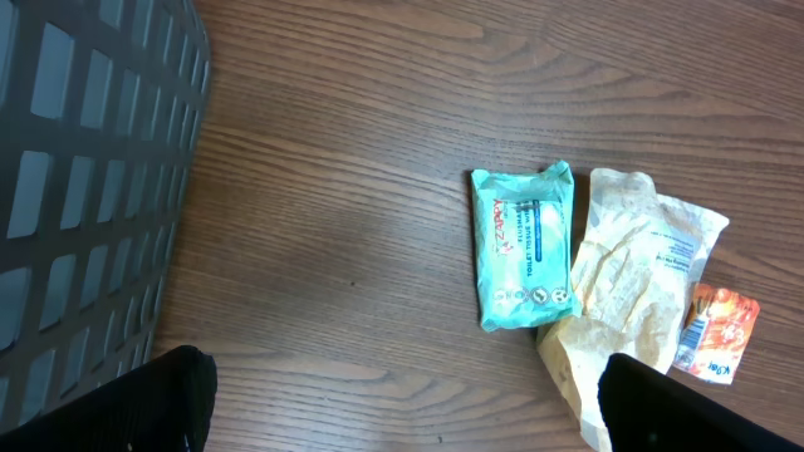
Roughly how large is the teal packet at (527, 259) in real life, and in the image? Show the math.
Physical size ≈ 11.8 cm
Opposite edges: (522, 174), (531, 325)
Apparent size = √((531 - 522)² + (325 - 174)²) = 151 px
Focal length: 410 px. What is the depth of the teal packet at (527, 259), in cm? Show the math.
Depth = focal length × physical size / apparent size = 410 × 11.8 / 151 = 32.0 cm
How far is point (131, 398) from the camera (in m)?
0.071
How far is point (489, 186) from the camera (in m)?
0.312
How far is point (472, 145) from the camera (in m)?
0.324
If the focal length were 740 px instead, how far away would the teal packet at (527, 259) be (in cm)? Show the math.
Depth = focal length × physical size / apparent size = 740 × 11.8 / 151 = 57.8 cm
